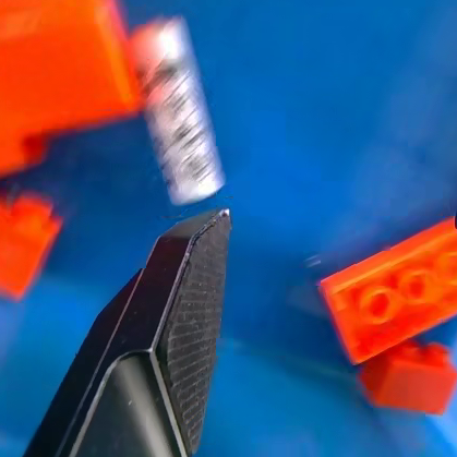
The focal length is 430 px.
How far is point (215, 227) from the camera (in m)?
0.095
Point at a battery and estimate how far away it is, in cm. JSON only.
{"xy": [178, 119], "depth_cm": 11.3}
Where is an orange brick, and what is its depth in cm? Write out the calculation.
Position in the image: (393, 296)
Edges: (383, 251), (421, 331)
Size in the image = √((421 − 383)² + (331 − 251)²) = 89 px
True size ≈ 2.8 cm
Distance from the camera = focal length × true size / size in the image = 430 × 2.8 / 89 = 13.5 cm
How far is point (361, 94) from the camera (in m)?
0.135
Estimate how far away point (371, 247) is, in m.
0.146
